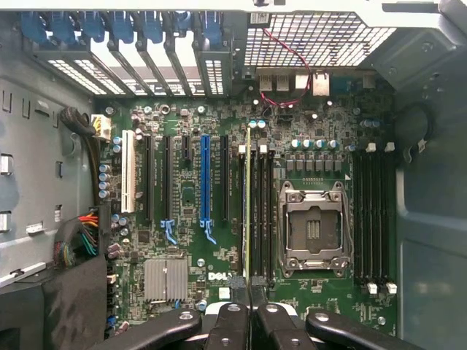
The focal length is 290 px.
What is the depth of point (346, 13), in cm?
16.9
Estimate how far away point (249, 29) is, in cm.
21.0
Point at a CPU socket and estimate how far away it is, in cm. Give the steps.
Pixel: (311, 230)
Endpoints: (314, 190), (314, 269)
Size in pixels = 269 - 190 = 79 px
Real size ≈ 8.4 cm
Distance from the camera = focal length * real size / size in pixels = 290 * 8.4 / 79 = 30.8 cm
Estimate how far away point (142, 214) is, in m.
0.310
